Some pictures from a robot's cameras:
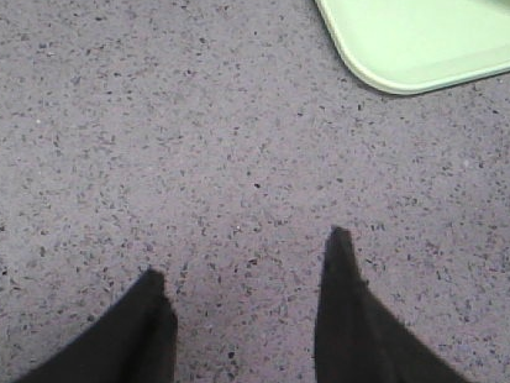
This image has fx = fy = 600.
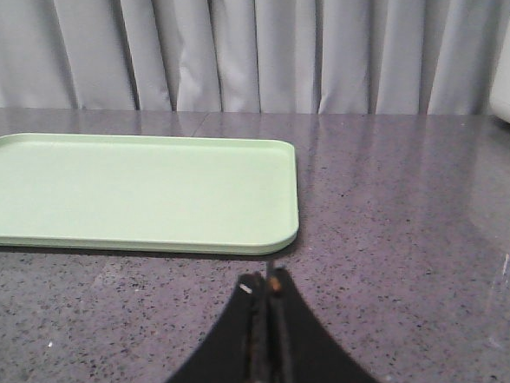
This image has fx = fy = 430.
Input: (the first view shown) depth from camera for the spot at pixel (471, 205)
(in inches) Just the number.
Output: 12
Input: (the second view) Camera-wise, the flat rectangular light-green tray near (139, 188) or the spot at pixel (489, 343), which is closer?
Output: spot at pixel (489, 343)
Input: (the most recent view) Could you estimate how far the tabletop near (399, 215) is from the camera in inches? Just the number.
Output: 15
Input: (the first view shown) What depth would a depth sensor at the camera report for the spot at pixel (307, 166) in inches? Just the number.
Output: 12
